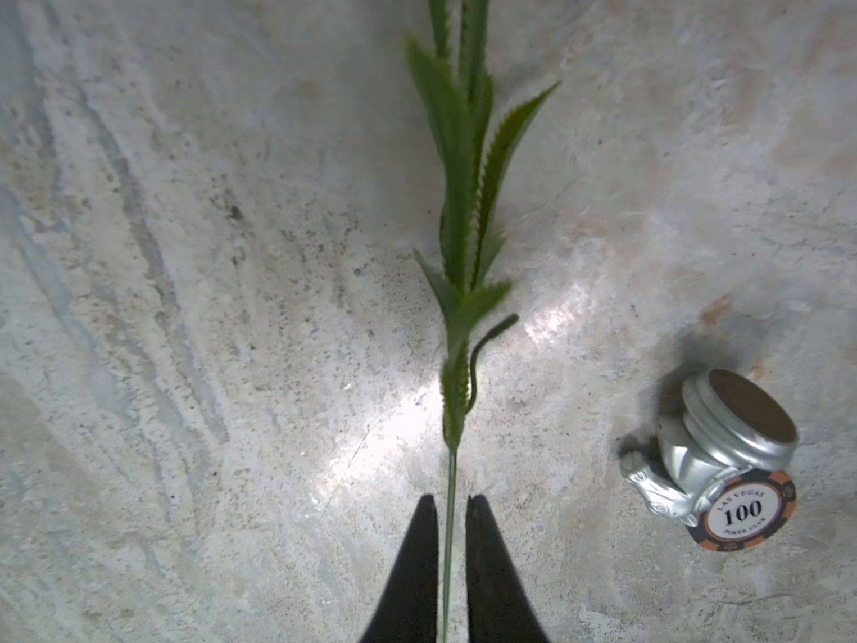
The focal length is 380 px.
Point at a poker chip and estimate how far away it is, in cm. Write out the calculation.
Position in the image: (753, 508)
Edges: (714, 550), (783, 472)
Apparent size = sqrt((783 - 714)^2 + (550 - 472)^2) = 104 px
True size ≈ 3.9 cm
Depth = focal length * true size / apparent size = 380 * 3.9 / 104 = 14.2 cm
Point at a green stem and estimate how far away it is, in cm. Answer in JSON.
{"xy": [449, 512], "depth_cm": 13.8}
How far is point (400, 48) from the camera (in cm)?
8.9
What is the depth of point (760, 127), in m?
0.099
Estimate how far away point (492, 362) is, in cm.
11.8
